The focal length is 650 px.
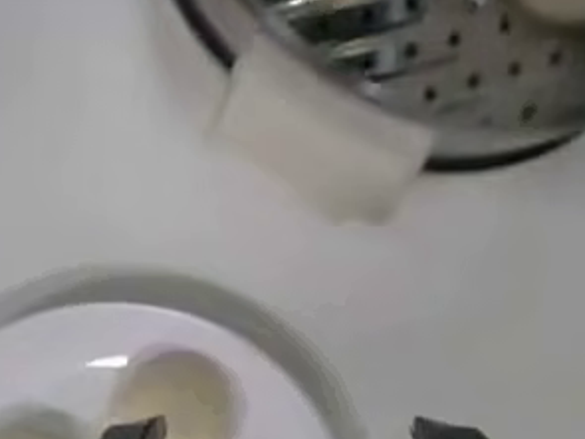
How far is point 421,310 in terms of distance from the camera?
43.8 centimetres

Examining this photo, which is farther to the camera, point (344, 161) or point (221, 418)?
point (221, 418)

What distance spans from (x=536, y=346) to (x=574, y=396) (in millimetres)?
44

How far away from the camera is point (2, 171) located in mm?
402

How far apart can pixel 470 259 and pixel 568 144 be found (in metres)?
0.111

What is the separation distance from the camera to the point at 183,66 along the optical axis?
43.1 cm

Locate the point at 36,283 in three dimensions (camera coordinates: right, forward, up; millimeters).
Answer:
(-160, 395, -40)

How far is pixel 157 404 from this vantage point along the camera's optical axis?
39.4 cm

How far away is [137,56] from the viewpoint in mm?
428

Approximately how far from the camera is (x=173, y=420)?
0.395 meters

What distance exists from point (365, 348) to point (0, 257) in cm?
24.0

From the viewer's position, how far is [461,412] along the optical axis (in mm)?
434

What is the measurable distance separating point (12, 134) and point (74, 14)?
88 mm

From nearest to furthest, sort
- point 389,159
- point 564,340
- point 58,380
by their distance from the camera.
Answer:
point 389,159
point 58,380
point 564,340

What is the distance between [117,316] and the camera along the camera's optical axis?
389 mm

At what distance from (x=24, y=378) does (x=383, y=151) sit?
24.8 centimetres

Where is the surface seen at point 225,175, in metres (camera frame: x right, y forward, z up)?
(-0.044, 0.425, 0.028)

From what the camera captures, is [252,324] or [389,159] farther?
[252,324]

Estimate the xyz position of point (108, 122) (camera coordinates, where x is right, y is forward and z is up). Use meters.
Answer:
(-0.119, 0.418, 0.062)

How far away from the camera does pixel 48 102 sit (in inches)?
16.30

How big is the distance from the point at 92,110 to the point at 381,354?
246 mm

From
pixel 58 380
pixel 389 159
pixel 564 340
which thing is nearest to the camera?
pixel 389 159

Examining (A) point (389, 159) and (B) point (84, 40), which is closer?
(A) point (389, 159)
